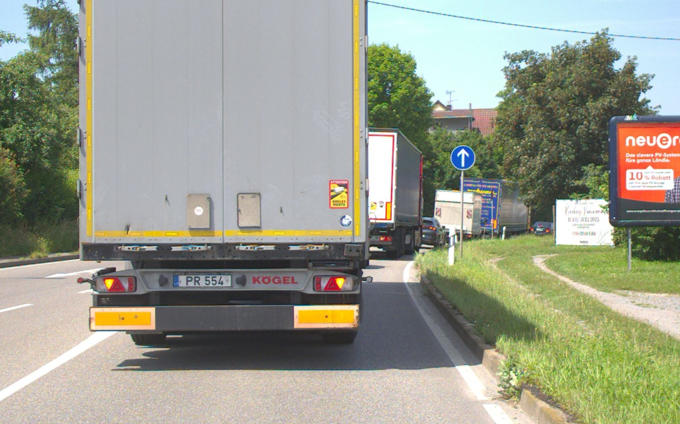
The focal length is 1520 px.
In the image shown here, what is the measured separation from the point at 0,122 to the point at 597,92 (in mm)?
28005

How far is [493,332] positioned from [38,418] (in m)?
6.23

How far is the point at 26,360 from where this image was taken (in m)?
14.6

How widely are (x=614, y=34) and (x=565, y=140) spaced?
516cm

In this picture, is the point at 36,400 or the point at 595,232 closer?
the point at 36,400

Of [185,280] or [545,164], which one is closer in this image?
[185,280]

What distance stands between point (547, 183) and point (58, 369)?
2029 inches

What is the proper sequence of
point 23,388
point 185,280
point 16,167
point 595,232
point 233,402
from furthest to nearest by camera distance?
1. point 595,232
2. point 16,167
3. point 185,280
4. point 23,388
5. point 233,402

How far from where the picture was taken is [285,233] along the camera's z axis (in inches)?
518

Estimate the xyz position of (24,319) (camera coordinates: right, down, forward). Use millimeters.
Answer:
(-4031, 1365, 19413)

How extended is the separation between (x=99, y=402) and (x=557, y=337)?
191 inches

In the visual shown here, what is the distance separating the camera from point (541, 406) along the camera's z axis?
1057 centimetres

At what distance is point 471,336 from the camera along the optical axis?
1698 cm

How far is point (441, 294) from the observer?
25038mm

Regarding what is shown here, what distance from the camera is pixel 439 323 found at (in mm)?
19196

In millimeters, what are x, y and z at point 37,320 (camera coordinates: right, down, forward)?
(-3835, 1362, 19217)

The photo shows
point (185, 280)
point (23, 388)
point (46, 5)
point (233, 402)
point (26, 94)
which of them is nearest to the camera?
point (233, 402)

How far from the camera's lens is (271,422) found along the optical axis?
10407mm

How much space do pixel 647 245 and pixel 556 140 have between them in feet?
53.4

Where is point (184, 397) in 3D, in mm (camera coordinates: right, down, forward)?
(-1203, 1429, 11742)

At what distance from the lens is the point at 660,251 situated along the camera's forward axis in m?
47.1

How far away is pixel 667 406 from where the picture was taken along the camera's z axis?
9.32m

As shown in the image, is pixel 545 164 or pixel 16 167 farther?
pixel 545 164
